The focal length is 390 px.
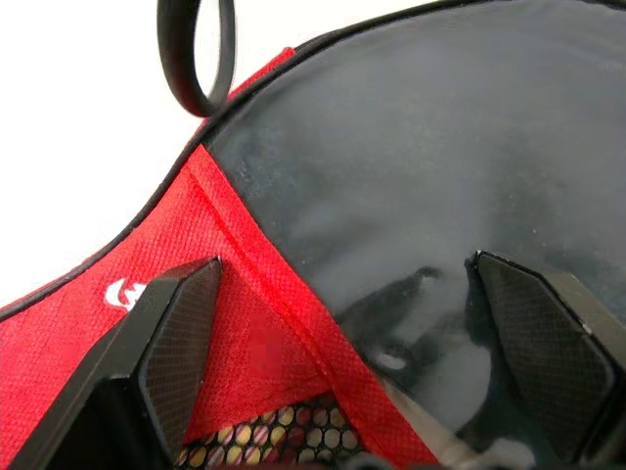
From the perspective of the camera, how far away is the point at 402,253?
0.344 ft

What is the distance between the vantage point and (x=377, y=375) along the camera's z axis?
9.3 cm

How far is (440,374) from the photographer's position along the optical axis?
93 mm

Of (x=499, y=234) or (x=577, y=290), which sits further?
(x=499, y=234)

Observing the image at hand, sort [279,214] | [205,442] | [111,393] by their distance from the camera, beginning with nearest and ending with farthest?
[111,393] < [205,442] < [279,214]

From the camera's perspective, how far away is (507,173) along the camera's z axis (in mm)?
114

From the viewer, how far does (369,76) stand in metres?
0.138

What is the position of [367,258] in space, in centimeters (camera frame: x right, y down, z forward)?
(1.6, 0.6, 10.5)

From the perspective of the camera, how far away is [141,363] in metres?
0.061

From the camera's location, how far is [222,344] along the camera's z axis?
0.096 meters

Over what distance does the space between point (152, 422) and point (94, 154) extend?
119mm

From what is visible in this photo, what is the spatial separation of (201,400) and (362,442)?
1.50 inches

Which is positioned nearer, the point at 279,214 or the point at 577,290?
the point at 577,290

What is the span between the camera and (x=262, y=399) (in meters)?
0.089

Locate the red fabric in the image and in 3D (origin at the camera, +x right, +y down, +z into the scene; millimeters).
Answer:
(245, 323), at (-16, 22, 98)

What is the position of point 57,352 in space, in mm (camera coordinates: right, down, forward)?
(-61, 29, 93)

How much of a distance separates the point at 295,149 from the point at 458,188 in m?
0.050
